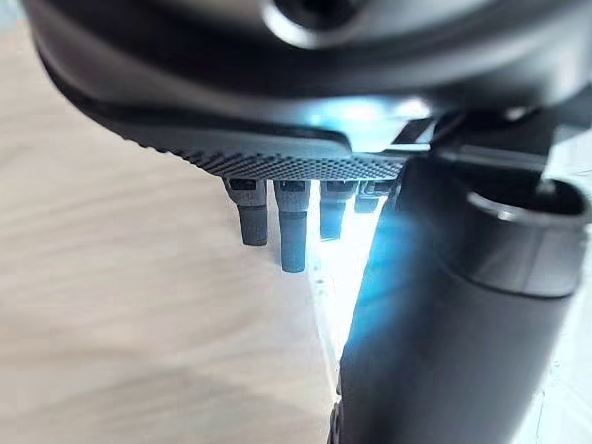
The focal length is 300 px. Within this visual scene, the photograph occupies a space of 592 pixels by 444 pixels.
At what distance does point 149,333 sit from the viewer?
17.4 cm

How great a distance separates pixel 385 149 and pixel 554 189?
1.15 inches

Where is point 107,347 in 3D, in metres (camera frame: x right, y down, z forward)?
(-0.108, 0.072, 0.175)

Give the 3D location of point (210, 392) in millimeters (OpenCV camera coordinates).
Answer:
(-51, 101, 175)

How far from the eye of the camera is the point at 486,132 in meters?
0.047

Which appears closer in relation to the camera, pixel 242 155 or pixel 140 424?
pixel 242 155

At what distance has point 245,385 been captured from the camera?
0.573 ft

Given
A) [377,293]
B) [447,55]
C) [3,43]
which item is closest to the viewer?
[447,55]

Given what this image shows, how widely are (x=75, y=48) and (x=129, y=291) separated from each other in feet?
0.513

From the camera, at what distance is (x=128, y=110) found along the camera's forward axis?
5.3cm

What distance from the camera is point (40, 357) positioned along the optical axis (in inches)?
6.90

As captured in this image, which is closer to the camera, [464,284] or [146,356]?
[464,284]

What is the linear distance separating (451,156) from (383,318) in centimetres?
3.3

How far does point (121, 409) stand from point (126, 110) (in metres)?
0.194

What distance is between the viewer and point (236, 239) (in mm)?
173

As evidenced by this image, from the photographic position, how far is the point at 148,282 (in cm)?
17.3

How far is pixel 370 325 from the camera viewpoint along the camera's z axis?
6.2cm

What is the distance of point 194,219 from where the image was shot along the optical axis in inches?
6.79

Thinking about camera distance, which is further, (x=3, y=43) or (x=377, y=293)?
(x=3, y=43)

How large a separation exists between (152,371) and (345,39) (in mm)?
196

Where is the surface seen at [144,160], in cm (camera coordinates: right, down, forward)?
(-8.2, -3.3, 17.2)

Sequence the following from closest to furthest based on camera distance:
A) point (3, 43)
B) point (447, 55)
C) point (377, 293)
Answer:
point (447, 55) → point (377, 293) → point (3, 43)

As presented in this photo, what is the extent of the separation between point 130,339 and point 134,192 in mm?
84
